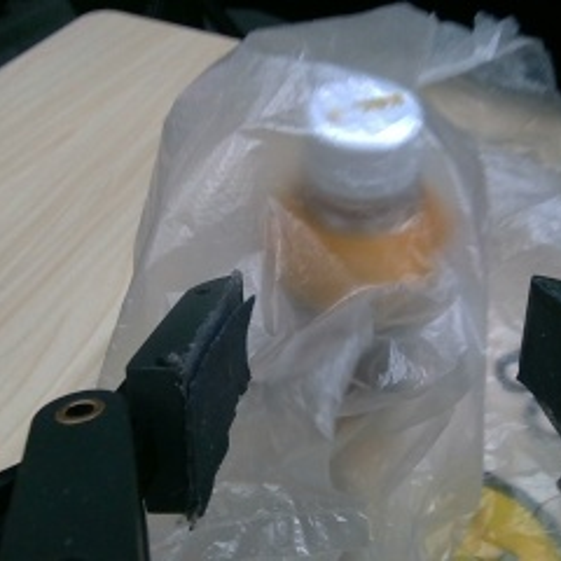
1. how wide the white cap is?
0.026 m
2. Report the depth value at the white cap.
0.122 m
